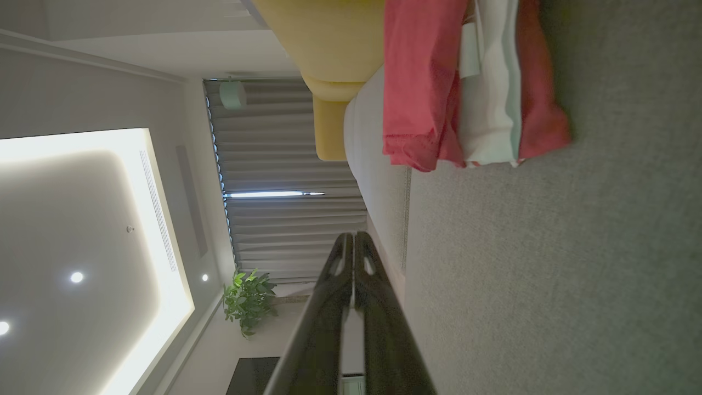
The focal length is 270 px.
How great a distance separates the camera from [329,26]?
557 millimetres

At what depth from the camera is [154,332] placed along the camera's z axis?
261.7cm

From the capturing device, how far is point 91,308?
1911mm

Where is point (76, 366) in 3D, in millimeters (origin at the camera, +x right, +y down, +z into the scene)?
(-1821, 979, 1680)

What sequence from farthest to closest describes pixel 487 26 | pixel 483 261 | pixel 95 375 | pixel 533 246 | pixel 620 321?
pixel 95 375 > pixel 483 261 > pixel 533 246 > pixel 487 26 > pixel 620 321

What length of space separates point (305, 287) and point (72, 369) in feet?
9.057

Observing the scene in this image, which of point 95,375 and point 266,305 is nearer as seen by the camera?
point 95,375

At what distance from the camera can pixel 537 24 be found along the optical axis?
0.120 m

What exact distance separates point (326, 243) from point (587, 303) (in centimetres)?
402.0

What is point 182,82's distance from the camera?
3195mm

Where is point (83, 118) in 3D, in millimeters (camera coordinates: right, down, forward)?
(-2035, -764, 1955)

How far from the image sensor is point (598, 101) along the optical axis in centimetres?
11.0

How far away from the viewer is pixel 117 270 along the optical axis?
2.216 meters

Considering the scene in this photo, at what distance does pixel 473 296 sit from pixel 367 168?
2.477 ft

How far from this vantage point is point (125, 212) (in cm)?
231.0

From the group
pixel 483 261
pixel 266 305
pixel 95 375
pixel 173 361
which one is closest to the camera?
pixel 483 261

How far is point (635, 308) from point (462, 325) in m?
0.141

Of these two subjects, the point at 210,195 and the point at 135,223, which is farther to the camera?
the point at 210,195

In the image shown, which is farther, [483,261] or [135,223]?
[135,223]

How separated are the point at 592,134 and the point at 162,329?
138.58 inches

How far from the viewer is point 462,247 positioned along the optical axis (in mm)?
226

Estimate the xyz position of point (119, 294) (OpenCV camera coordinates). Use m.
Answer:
(-1.963, 0.638, 2.219)

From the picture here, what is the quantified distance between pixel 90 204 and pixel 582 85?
9.181 ft
